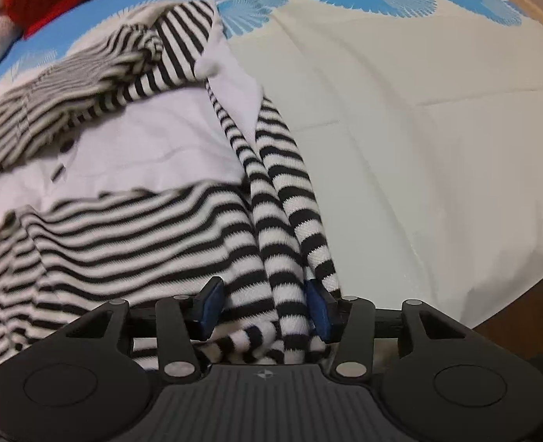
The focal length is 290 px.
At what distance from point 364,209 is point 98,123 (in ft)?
0.893

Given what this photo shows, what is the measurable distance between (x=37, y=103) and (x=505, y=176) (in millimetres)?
471

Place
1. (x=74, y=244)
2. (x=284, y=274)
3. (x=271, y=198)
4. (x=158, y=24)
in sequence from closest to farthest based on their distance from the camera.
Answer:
(x=284, y=274) < (x=271, y=198) < (x=74, y=244) < (x=158, y=24)

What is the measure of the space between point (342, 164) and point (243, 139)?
0.252 feet

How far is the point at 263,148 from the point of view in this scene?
188mm

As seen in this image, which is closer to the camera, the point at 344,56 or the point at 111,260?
the point at 111,260

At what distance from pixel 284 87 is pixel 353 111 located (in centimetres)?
6.9

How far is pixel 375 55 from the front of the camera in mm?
273

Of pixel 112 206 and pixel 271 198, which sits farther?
pixel 112 206

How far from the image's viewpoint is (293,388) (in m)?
0.052

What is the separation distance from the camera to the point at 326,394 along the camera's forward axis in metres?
0.050

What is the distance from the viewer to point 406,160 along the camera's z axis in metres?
0.211

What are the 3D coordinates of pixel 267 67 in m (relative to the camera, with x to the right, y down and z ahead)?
(-0.004, -0.158, 0.272)

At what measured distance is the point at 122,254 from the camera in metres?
0.185

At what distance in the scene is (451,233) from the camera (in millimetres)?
184

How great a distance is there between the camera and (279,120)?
204 mm

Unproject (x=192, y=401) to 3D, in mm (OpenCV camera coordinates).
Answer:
(-15, 35, 47)

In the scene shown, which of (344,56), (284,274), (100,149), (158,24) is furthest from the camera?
(158,24)

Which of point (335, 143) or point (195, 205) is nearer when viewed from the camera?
point (195, 205)

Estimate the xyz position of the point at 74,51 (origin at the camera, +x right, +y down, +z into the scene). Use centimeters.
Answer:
(-36.3, -31.1, 37.6)

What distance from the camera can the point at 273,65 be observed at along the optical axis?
272mm

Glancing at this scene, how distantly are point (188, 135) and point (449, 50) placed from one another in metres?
0.342

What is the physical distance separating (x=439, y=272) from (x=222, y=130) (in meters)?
0.199
